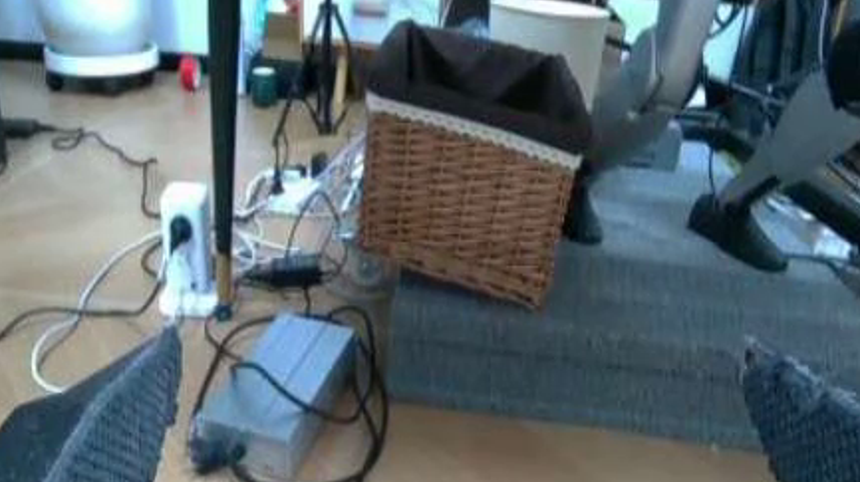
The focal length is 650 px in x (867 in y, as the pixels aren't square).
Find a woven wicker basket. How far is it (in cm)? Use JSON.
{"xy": [463, 203], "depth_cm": 91.4}
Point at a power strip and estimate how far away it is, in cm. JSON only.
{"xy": [304, 352], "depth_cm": 95.4}
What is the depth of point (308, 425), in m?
0.862
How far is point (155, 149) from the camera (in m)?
1.817
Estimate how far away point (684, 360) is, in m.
0.898
